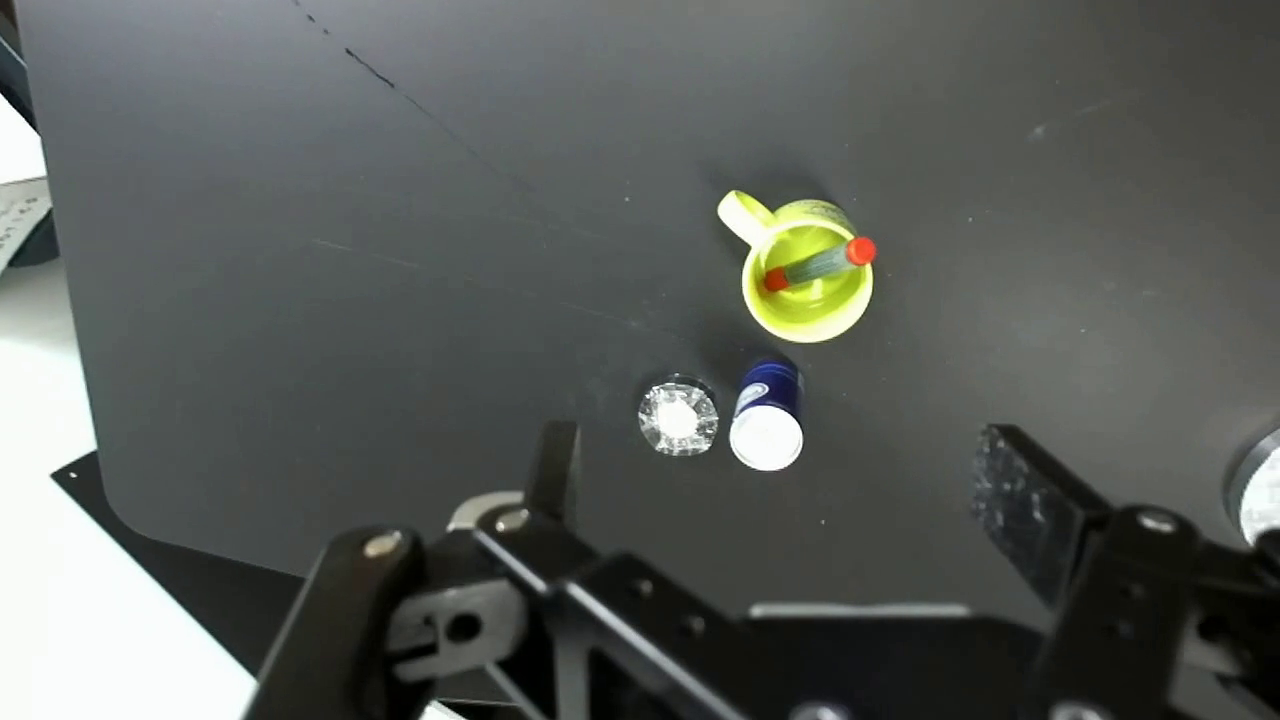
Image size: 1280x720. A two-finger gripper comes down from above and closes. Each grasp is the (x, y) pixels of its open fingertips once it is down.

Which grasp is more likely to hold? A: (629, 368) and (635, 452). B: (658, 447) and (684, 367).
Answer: B

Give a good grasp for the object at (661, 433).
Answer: [[634, 393], [721, 440]]

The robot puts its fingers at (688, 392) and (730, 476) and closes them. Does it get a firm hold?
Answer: No

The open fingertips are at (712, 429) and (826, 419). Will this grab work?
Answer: Yes

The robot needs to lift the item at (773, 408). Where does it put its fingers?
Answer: [[720, 415], [815, 427]]

